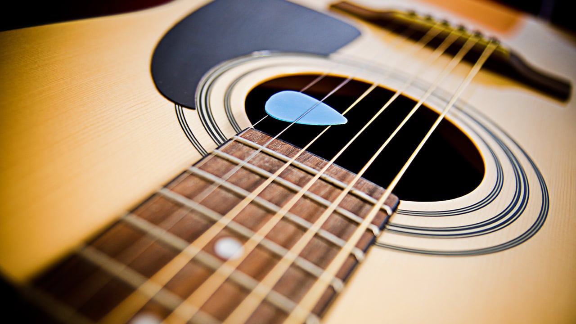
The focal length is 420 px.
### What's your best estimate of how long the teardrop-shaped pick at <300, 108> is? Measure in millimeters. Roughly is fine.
29

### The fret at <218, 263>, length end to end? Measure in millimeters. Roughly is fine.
50

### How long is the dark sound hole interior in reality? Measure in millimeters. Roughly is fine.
104

